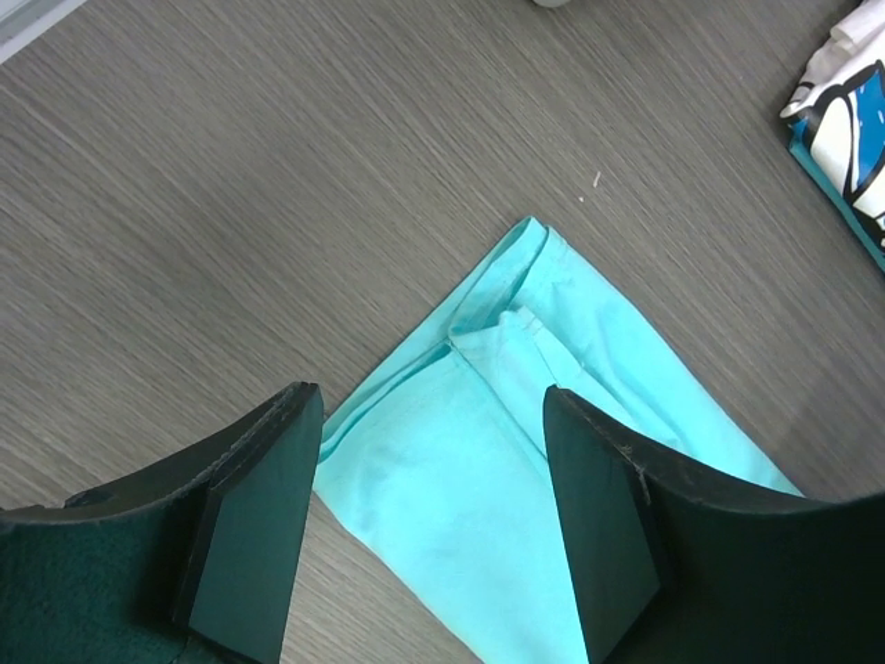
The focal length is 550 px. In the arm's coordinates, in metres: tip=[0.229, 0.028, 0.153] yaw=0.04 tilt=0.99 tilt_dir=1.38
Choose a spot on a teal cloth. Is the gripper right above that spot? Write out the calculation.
Teal cloth: at (434, 473)
Spot straight below the gripper: (345, 389)
Offset right in the image ≈ 0.047 m
Offset up in the image ≈ -0.045 m
Image right, in the arm's axes = (cos(yaw), sin(yaw)) = (cos(0.04), sin(0.04)) = (0.999, 0.040)
Image up, in the arm's axes = (-sin(yaw), cos(yaw)) = (-0.040, 0.999)
Move = offset right × image right + offset up × image up = 0.047 × (0.999, 0.040) + (-0.045) × (-0.040, 0.999) = (0.049, -0.043) m
Target = tip + move = (0.229, 0.028) + (0.049, -0.043) = (0.278, -0.015) m
Distance to move = √(0.049² + (-0.043)²) = 0.065 m
Lined up (within 0.02 m)? 0.065 ≥ 0.02, so no
